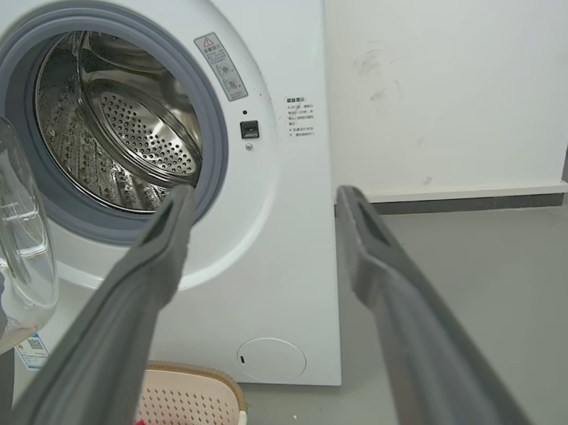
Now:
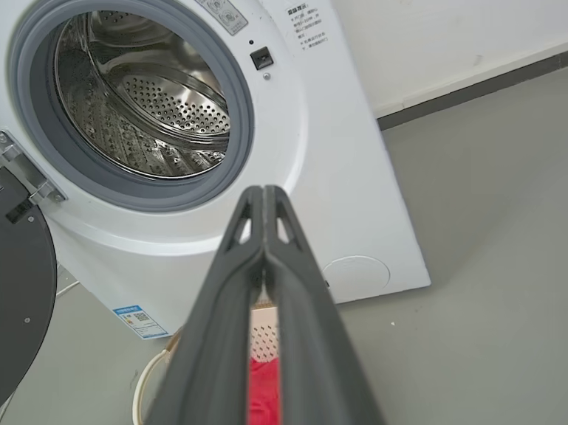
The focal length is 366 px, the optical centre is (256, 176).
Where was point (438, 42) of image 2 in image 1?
[399, 155]
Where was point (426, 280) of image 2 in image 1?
[338, 380]
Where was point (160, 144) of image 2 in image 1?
[116, 167]
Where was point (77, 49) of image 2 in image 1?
[67, 51]
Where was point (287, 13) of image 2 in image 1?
[286, 101]
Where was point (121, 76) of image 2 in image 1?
[101, 90]
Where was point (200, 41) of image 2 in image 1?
[198, 94]
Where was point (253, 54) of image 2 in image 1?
[243, 124]
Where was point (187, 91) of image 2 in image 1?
[160, 125]
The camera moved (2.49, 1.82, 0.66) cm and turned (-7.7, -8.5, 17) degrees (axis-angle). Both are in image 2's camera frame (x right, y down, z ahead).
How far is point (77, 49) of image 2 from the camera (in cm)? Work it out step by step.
In image 1: (67, 51)
Lens distortion: small
Corrected for the turn = (67, 51) rotated by (7.7, 8.5, -17) degrees = (90, 58)
Disparity in x = 90 − 77 = 13 px
Pixels from centre = 90 − 256 = -166 px
Depth = (focal length × move right − pixels from centre × move ahead) ÷ disparity = (366 × 2.49 − (-166) × 0.66) ÷ 13 = (911.34 − (-109.56)) ÷ 13 = 1020.9 ÷ 13 = 78.5 cm
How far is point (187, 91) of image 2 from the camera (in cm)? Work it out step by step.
In image 1: (160, 125)
Lens distortion: small
Corrected for the turn = (160, 125) rotated by (7.7, 8.5, -17) degrees = (196, 99)
Disparity in x = 196 − 187 = 9 px, too small to triangulate
Estimated depth ≈ 88.8 cm
